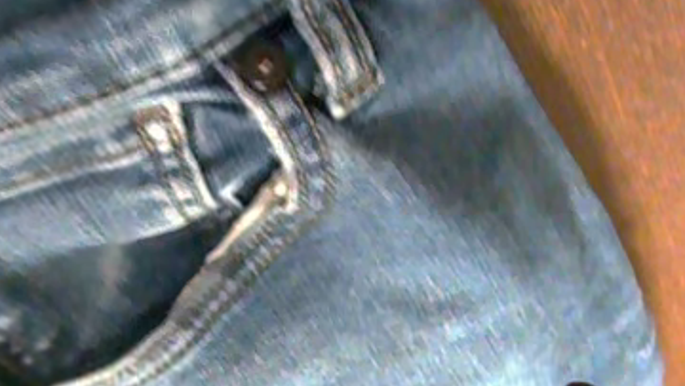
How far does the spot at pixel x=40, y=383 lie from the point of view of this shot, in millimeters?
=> Looks like 146 millimetres.
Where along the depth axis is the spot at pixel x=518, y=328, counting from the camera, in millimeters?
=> Roughly 184 millimetres.
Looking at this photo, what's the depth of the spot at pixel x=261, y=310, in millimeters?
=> I'd estimate 160 millimetres.
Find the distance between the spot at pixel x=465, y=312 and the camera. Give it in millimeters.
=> 174 millimetres from the camera.
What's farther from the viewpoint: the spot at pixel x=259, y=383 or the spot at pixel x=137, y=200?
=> It would be the spot at pixel x=259, y=383.
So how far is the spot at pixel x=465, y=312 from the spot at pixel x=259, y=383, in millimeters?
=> That's roughly 59 millimetres.
